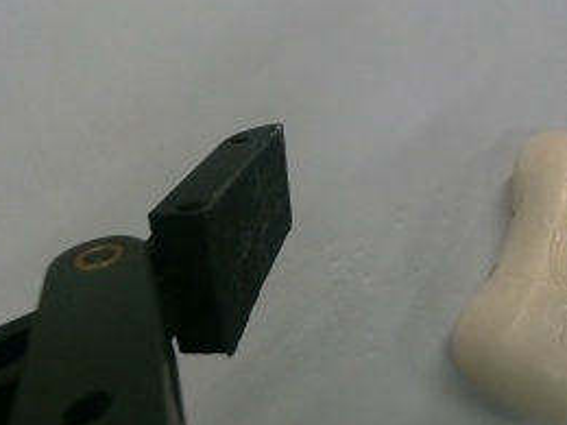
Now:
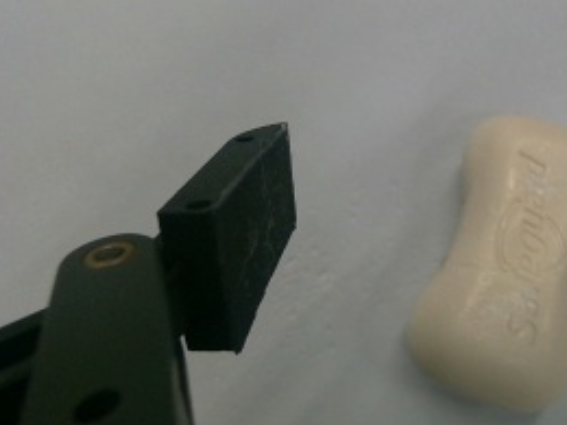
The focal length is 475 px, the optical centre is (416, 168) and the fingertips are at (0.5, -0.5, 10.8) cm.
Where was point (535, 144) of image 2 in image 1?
out of view
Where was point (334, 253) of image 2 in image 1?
[379, 257]
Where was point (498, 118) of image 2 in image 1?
[548, 134]
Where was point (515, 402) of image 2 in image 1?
[564, 417]
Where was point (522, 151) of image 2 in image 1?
out of view
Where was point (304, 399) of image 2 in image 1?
[342, 402]
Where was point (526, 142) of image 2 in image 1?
out of view
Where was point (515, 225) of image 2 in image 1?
out of view
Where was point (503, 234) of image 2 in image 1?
[556, 247]
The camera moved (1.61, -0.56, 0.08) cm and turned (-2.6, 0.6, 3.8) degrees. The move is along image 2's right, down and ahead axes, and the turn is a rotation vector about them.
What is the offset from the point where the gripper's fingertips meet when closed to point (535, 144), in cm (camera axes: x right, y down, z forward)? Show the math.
Match in image 1: out of view, so can't triangulate
Depth ≈ 15.3 cm
Right of the camera = (x − centre x) × depth ÷ focal length = (535 − 416) × 15.3 ÷ 475 = 3.8 cm
Down from the camera = (y − centre y) × depth ÷ focal length = (144 − 168) × 15.3 ÷ 475 = -0.8 cm
From the fingertips = (right, down, depth) − fingertips = (3.8, -0.8, 15.3) − (0.5, -0.5, 10.8) = (3.3, -0.3, 4.5) cm
Would closing now pinch that exact spot? no
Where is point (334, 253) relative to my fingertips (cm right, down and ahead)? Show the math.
Match in image 1: (379, 257)
Lens distortion: small
With the camera's turn undone = (379, 257) rotated by (2.6, -0.6, -3.8) degrees = (380, 237)
Shift in x = 380 − 334 = 46 px
Pixels from centre = 380 − 416 = -36 px
Depth = (focal length × move right − pixels from centre × move ahead) ÷ shift = (475 × 1.61 − (-36) × 0.08) ÷ 46 = (764.75 − (-2.88)) ÷ 46 = 767.63 ÷ 46 = 16.7 cm
Right of the camera = (x − centre x) × depth ÷ focal length = (334 − 416) × 16.7 ÷ 475 = -2.9 cm
Down from the camera = (y − centre y) × depth ÷ focal length = (253 − 168) × 16.7 ÷ 475 = 3.0 cm
From the fingertips = (right, down, depth) − fingertips = (-2.9, 3.0, 16.7) − (0.5, -0.5, 10.8) = (-3.4, 3.5, 5.9) cm
Would closing now pinch that exact spot? no
